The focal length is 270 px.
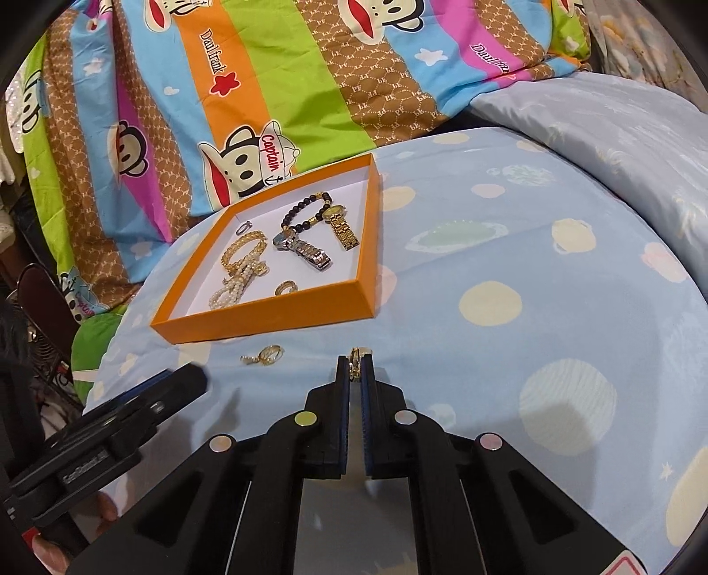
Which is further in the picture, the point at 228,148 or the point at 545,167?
the point at 228,148

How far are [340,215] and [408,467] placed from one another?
0.223 meters

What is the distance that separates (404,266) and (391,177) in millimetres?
152

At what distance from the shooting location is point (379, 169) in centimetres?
30.8

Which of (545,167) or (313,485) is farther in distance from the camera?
(545,167)

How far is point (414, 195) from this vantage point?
238 millimetres

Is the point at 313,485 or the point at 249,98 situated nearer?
the point at 313,485

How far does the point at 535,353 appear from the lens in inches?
4.24

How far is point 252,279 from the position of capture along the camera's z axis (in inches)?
9.42

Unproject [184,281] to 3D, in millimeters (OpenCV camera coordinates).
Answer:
(-181, -17, 249)

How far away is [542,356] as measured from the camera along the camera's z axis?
0.105 meters

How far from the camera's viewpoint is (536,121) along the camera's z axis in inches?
8.63

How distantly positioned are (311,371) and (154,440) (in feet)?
0.506

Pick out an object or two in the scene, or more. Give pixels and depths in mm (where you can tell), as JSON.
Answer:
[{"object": "striped cartoon-monkey blanket", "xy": [266, 89], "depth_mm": 420}, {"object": "pale blue spotted bedcover", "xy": [509, 266], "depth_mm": 147}, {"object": "pale blue pillow", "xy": [620, 133]}, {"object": "small gold earring", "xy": [355, 364]}, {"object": "orange box", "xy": [266, 316], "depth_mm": 168}]

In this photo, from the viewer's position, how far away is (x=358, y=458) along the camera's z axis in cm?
10.8

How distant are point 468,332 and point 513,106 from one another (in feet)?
1.116

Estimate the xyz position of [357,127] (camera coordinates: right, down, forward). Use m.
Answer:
(0.004, -0.316, 0.439)

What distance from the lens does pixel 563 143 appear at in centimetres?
18.9
